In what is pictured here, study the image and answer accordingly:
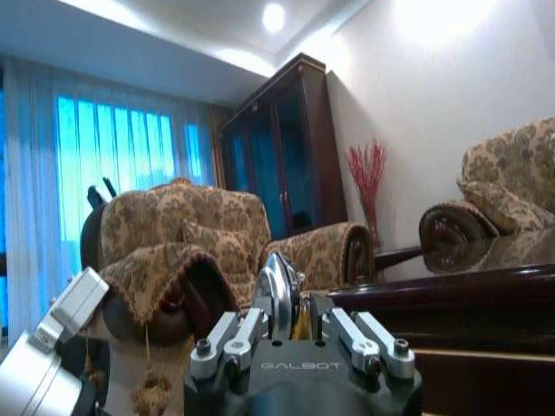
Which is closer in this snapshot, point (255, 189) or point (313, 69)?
point (313, 69)

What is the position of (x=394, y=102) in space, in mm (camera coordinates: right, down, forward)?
(1061, -719, 2676)

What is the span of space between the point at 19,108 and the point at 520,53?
4.109 meters

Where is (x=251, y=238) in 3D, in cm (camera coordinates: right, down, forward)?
(-15.5, 13.7, 176.0)

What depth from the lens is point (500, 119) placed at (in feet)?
6.933

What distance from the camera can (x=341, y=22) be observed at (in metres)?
3.071

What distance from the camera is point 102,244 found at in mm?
1318

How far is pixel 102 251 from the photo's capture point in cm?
131.6

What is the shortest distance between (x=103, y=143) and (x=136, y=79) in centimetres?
64.0

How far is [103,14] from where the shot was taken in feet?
7.950

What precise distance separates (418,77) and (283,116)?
1.308 metres

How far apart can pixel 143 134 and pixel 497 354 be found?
3.645 metres

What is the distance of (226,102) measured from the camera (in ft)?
13.127

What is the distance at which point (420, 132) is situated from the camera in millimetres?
2510

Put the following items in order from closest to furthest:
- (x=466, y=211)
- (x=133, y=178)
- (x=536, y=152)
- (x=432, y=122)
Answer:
(x=466, y=211) < (x=536, y=152) < (x=432, y=122) < (x=133, y=178)

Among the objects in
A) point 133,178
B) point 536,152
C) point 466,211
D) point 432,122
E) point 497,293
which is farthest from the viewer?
point 133,178

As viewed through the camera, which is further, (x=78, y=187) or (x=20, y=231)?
(x=78, y=187)

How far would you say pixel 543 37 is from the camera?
1950 millimetres

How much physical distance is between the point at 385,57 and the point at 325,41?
775mm

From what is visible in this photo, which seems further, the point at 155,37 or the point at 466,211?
the point at 155,37

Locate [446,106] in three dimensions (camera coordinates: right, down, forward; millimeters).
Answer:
(1362, -614, 2361)

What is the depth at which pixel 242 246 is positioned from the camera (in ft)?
5.299

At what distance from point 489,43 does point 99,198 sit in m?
3.084
